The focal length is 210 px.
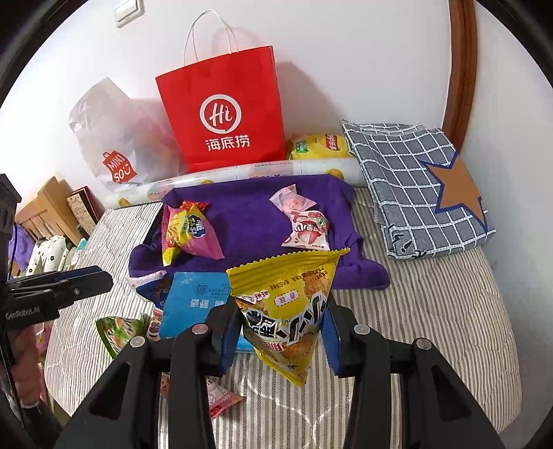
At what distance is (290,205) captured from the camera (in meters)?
0.34

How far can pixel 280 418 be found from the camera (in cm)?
16.4

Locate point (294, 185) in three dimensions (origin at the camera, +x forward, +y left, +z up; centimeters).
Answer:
(37.1, -2.6, 8.8)

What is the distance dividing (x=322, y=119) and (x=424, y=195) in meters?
0.29

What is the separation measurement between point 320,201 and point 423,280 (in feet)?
0.69

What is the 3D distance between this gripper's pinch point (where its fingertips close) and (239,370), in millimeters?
148

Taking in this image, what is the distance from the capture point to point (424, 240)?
0.854 ft

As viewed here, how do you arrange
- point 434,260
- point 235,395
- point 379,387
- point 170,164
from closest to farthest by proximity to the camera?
point 379,387, point 235,395, point 434,260, point 170,164

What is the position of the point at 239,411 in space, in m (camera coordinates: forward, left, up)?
(0.170, 0.045, -0.194)

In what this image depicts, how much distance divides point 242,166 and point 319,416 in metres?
0.41

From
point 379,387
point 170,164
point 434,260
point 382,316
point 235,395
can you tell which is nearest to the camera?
point 379,387

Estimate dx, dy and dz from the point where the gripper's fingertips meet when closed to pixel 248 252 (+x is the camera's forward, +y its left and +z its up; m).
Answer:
(0.184, 0.048, 0.010)

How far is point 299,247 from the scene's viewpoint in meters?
0.30

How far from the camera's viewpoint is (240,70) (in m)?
0.27

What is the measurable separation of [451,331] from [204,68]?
0.56 meters

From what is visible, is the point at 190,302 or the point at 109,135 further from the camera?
the point at 109,135

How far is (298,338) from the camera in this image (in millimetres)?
87

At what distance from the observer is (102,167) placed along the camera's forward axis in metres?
0.38

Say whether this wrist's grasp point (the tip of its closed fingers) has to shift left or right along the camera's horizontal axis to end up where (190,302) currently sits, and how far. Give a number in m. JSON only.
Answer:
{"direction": "left", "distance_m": 0.096}

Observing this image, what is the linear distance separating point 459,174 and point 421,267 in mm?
234

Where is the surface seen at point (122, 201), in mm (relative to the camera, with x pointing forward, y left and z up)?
(419, 393, 82)

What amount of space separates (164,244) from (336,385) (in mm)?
307

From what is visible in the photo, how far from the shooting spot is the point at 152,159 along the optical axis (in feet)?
1.29

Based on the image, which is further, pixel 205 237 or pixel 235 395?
pixel 205 237

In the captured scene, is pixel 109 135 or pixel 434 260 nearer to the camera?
pixel 434 260

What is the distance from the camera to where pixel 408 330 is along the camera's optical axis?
0.21 meters

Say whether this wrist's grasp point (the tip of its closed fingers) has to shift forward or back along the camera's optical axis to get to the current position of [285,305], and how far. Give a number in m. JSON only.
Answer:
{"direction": "back", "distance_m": 0.048}
